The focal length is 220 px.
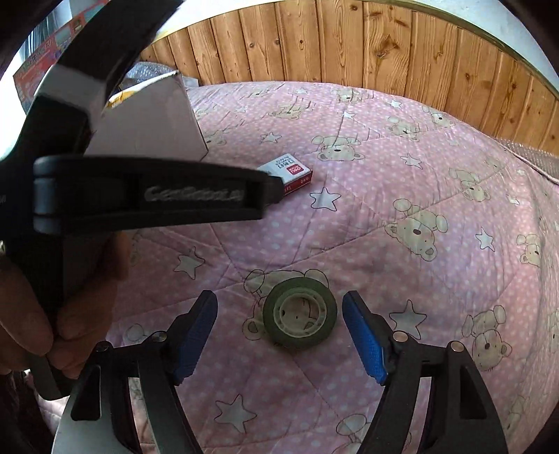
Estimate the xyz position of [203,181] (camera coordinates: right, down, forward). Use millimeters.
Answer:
(-23, -17, 61)

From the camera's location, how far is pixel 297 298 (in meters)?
0.142

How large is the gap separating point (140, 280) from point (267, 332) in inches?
4.88

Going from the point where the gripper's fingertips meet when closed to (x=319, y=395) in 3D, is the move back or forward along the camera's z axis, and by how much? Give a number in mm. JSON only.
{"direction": "back", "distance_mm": 24}

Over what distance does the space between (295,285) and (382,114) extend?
31.1cm

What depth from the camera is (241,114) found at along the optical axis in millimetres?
316

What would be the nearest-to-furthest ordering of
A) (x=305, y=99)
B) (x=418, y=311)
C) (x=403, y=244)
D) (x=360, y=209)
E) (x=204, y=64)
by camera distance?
(x=418, y=311), (x=403, y=244), (x=360, y=209), (x=305, y=99), (x=204, y=64)

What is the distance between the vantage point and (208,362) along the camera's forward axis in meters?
0.123

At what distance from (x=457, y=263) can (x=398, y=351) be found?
0.129 meters

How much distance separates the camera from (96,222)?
0.039 m

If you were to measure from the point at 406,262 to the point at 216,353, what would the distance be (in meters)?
0.154

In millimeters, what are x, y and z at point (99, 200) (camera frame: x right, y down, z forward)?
(-44, -9, 38)

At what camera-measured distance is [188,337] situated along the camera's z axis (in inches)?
2.93

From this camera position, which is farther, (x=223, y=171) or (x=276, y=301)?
(x=276, y=301)

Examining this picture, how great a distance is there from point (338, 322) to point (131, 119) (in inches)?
9.30

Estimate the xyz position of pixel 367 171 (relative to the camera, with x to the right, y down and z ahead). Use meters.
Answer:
(0.091, -0.068, 0.203)

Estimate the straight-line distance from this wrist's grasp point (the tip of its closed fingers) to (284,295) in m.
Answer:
0.009

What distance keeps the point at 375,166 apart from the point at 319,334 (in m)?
0.178

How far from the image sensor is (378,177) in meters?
0.196

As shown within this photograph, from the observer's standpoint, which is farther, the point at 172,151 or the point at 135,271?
the point at 172,151

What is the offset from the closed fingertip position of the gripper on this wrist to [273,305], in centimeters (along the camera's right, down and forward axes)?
(-0.5, 0.8, 0.5)

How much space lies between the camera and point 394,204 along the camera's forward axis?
176mm

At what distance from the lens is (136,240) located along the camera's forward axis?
0.627 feet

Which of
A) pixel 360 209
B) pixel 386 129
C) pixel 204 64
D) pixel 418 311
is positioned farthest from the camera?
pixel 204 64

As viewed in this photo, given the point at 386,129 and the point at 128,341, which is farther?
the point at 386,129

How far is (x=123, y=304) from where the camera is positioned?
0.498 ft

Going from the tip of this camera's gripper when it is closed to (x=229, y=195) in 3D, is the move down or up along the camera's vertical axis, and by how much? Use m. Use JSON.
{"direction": "up", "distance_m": 0.050}
